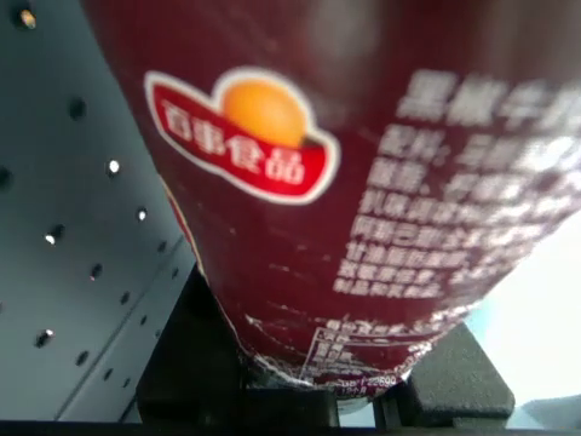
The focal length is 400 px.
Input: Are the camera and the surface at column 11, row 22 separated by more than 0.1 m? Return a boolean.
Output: False
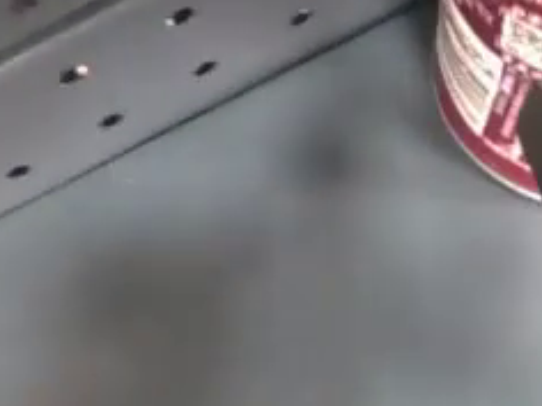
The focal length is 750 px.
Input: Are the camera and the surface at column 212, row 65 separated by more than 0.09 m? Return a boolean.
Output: True
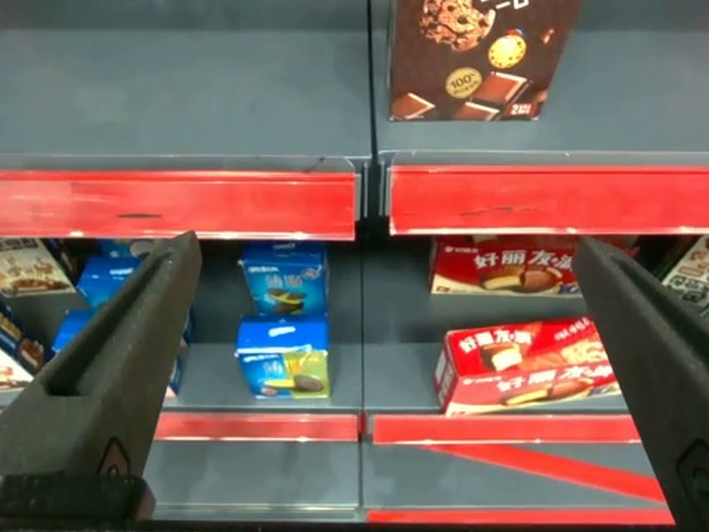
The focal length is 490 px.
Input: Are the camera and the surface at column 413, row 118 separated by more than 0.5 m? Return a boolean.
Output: False
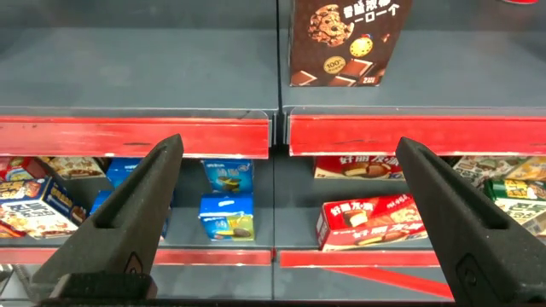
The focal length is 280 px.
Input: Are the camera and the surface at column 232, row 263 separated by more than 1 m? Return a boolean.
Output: False
